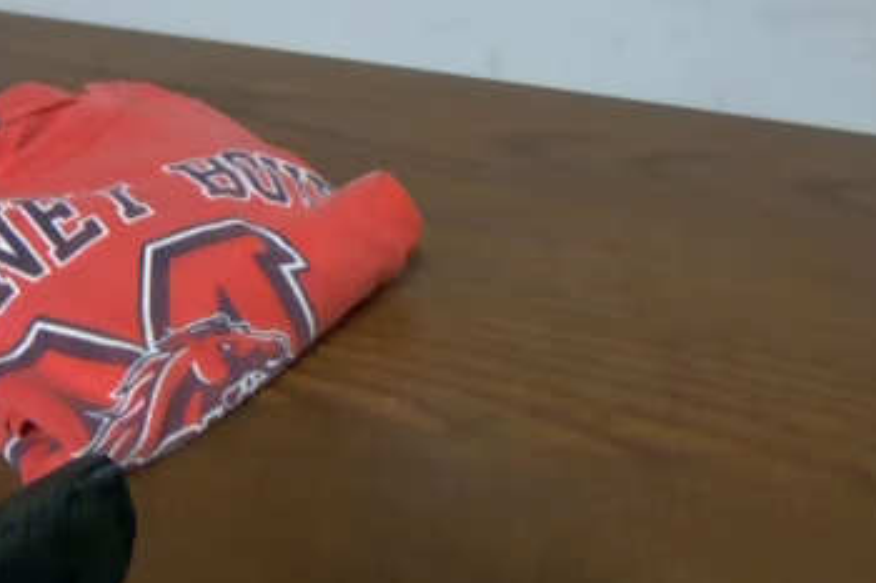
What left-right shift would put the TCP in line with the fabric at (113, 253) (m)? Something like 0.155m to the left.
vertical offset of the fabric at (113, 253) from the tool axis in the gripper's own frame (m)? Go 0.080m down.
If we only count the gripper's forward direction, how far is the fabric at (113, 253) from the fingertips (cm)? About 20.1cm, forward only.
